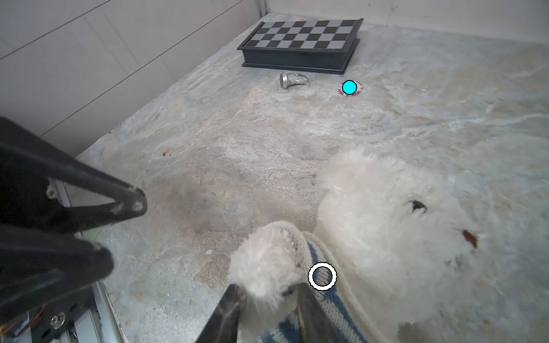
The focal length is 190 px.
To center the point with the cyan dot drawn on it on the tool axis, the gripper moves 6.3 inches to the right and 3.0 inches up.
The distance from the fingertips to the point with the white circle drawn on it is 1.3 inches.
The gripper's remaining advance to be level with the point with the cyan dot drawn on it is 12.9 inches.
